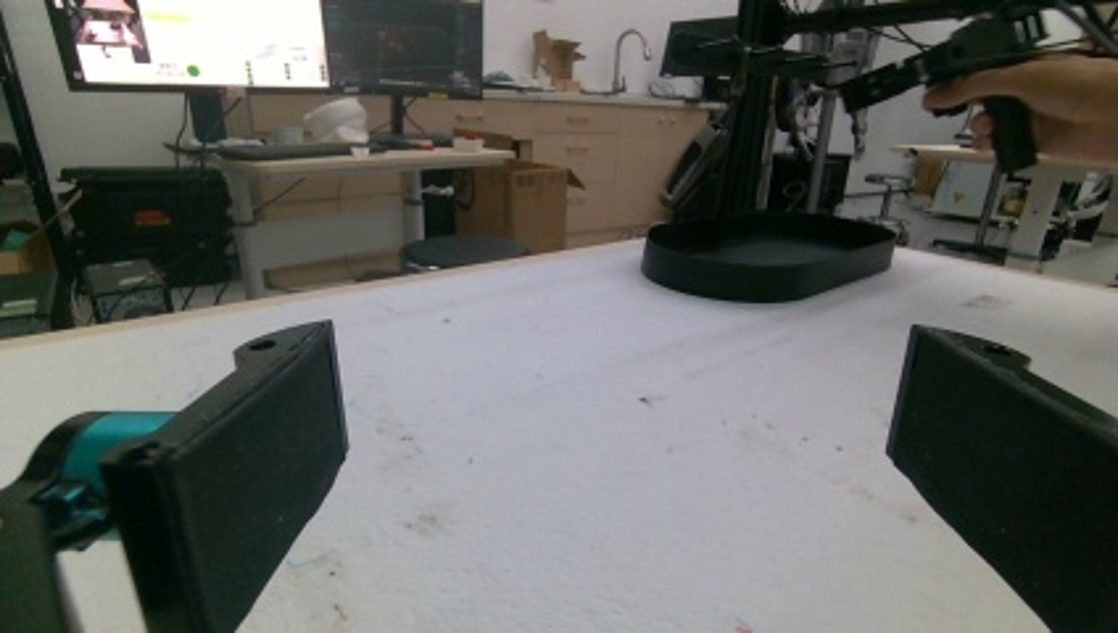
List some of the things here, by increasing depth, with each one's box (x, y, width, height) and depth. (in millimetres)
1. white desk: [0, 243, 1118, 390], 249 mm
2. black oval tray: [641, 211, 256, 92], 571 mm
3. black storage box: [0, 272, 71, 66], 1231 mm
4. computer monitor: [45, 0, 285, 92], 1326 mm
5. black stool: [401, 235, 129, 37], 1354 mm
6. computer keyboard: [216, 142, 169, 19], 1455 mm
7. white desk: [216, 148, 298, 150], 1672 mm
8. white desk: [894, 145, 224, 127], 1747 mm
9. computer monitor: [322, 0, 161, 98], 1847 mm
10. cardboard box: [0, 222, 55, 52], 1894 mm
11. black storage box: [61, 166, 168, 121], 2292 mm
12. cardboard box: [454, 158, 129, 95], 2345 mm
13. wooden drawer cabinet: [533, 103, 87, 32], 2809 mm
14. cardboard box: [533, 32, 52, 60], 3161 mm

